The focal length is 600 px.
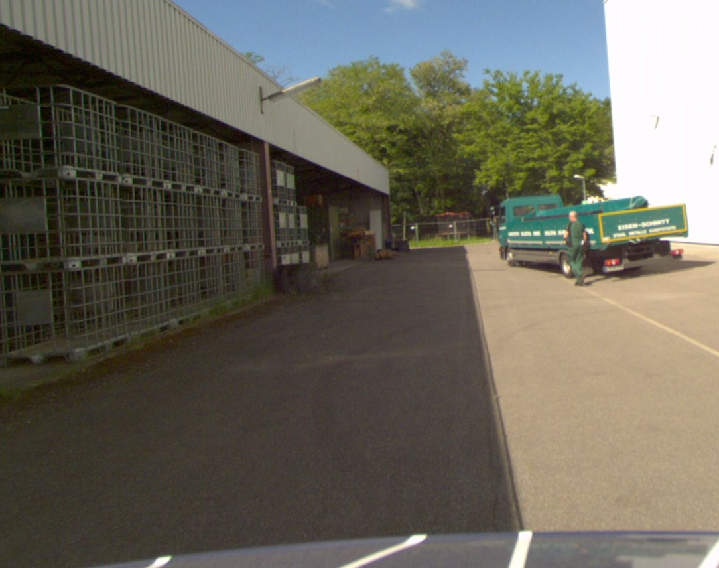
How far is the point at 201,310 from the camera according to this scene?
1364 centimetres

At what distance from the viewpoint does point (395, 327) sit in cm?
1048

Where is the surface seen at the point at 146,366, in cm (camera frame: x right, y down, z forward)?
(-256, 102, 909)

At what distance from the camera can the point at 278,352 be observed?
9396 millimetres

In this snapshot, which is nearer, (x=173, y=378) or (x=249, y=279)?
(x=173, y=378)

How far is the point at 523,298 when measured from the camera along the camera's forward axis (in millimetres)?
12897

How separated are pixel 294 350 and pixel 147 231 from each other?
2.93 metres

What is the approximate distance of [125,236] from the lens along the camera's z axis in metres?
11.0

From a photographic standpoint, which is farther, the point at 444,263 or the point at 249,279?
the point at 444,263

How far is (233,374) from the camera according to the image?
325 inches

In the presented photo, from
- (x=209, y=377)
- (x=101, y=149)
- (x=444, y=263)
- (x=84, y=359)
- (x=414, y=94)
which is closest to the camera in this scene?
(x=209, y=377)

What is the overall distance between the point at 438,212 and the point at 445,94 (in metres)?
12.4

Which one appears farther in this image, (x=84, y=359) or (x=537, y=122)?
(x=537, y=122)

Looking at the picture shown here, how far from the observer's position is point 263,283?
1568cm

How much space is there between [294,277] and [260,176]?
2.70 meters

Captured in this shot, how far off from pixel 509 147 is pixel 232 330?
41582 millimetres

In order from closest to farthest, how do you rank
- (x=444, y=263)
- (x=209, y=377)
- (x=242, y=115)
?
(x=209, y=377), (x=242, y=115), (x=444, y=263)

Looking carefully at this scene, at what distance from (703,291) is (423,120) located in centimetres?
4185

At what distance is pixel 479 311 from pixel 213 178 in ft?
19.7

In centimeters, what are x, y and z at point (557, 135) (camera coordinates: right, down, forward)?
(1749, -1309, 5015)

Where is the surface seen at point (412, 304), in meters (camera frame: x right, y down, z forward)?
(1.25, 0.44, 13.21)

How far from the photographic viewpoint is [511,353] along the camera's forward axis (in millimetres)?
7661

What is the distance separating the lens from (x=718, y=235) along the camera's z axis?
1985 cm
